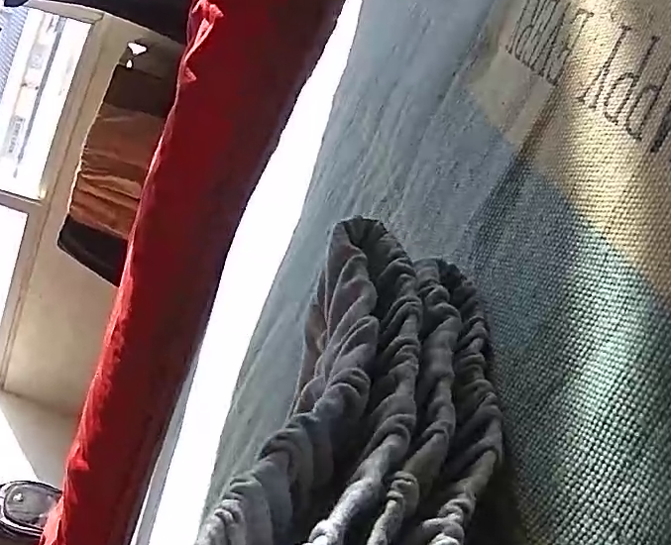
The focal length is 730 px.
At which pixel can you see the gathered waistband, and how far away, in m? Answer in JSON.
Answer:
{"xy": [393, 382], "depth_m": 0.136}

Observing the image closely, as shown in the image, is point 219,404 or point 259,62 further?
point 259,62

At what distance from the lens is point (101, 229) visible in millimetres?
2043

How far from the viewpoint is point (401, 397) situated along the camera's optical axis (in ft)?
0.431

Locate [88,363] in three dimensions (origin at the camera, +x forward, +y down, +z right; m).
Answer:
(2.796, 0.340, -0.973)

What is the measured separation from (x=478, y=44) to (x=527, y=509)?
6.74 inches

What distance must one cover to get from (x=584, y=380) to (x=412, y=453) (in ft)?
0.110

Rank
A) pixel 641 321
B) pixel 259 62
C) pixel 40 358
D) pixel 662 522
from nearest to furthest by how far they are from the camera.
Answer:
pixel 662 522
pixel 641 321
pixel 259 62
pixel 40 358

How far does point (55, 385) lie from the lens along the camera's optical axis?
285.2cm

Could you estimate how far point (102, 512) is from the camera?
1.034 m

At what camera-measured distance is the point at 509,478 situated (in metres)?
0.130

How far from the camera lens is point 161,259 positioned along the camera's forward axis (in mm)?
915

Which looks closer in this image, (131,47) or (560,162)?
(560,162)

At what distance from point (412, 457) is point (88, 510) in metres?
1.048

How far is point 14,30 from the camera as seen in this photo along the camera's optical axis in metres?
2.420

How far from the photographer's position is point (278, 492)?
0.353 feet

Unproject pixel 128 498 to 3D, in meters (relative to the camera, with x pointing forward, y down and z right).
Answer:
(1.016, 0.327, -0.304)

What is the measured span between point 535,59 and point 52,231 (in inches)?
104.89
